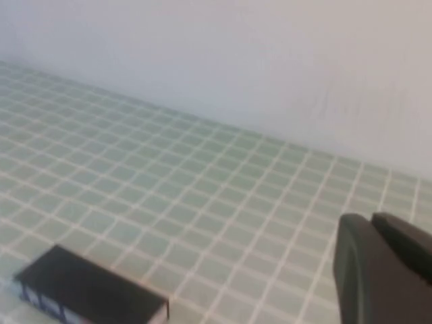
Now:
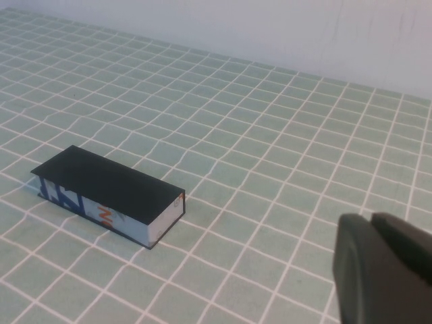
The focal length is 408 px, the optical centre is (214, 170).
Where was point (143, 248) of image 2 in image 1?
out of view
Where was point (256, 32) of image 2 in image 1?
[245, 107]
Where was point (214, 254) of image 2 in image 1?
out of view
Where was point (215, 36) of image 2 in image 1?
[205, 107]
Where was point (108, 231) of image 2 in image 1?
out of view
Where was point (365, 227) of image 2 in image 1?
on the gripper
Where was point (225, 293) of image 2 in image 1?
out of view
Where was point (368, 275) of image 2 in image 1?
on the gripper
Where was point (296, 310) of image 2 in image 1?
out of view
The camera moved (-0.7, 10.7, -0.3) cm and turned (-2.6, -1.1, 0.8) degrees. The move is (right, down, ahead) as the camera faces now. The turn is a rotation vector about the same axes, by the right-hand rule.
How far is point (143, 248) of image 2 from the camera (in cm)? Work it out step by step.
Match in image 1: out of view, so can't triangulate
Depth ≈ 46.1 cm
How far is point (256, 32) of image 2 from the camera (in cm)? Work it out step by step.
Match in image 1: (245, 107)
Lens distortion: small
With the camera's turn undone = (245, 107) rotated by (2.6, 1.1, -0.8) degrees = (252, 87)
Shift in y = 87 - 32 = 55 px
Pixels from centre = 87 - 170 = -83 px
Depth = (focal length * move down - pixels from centre * move ahead) / shift = (408 * 10.7 - (-83) * (-0.3)) / 55 = (4365.6 - 24.9) / 55 = 4340.7 / 55 = 78.9 cm
